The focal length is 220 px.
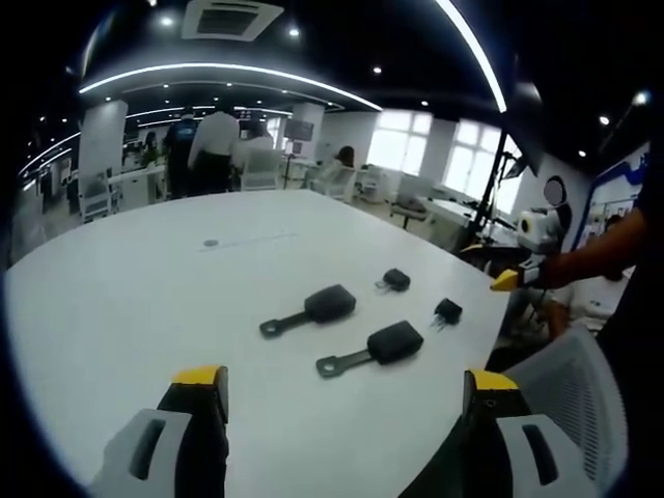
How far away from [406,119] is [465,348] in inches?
241.37

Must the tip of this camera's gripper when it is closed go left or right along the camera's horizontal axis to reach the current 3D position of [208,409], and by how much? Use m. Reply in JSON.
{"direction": "left", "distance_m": 0.053}

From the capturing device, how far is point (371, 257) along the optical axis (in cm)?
59.1

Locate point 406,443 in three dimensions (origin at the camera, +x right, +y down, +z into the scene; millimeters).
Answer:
(74, 194, 181)

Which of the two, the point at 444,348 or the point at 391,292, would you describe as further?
the point at 391,292

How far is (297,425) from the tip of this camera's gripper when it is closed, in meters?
0.137

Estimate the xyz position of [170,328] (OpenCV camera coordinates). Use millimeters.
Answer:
(-250, 87, 246)

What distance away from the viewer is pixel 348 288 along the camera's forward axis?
1.430 ft

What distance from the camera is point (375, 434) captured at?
0.190 m

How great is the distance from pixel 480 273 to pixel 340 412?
0.689m

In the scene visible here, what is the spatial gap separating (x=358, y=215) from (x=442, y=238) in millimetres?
1658

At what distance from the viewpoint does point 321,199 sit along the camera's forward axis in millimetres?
1119

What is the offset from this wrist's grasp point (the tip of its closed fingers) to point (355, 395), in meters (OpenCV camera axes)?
(0.015, 0.094, 0.119)

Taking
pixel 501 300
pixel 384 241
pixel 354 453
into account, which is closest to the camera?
pixel 354 453

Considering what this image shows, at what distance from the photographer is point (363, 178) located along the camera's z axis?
16.152ft

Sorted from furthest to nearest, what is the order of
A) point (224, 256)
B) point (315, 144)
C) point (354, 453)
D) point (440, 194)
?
1. point (315, 144)
2. point (440, 194)
3. point (224, 256)
4. point (354, 453)

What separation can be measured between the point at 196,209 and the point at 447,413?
952 millimetres

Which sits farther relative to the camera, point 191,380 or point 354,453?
point 354,453

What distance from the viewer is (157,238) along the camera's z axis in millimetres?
459

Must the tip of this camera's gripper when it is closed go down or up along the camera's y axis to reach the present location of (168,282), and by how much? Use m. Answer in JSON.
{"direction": "up", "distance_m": 0.033}

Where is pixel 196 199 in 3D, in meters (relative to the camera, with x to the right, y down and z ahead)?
(-0.653, -0.317, 0.815)

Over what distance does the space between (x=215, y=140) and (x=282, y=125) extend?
14.416 feet

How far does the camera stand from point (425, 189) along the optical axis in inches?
147.55

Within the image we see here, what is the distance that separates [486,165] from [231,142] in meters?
4.891

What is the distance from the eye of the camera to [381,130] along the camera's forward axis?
5.196 m

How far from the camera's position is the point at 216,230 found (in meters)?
0.560

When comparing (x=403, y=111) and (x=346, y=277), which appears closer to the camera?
(x=346, y=277)
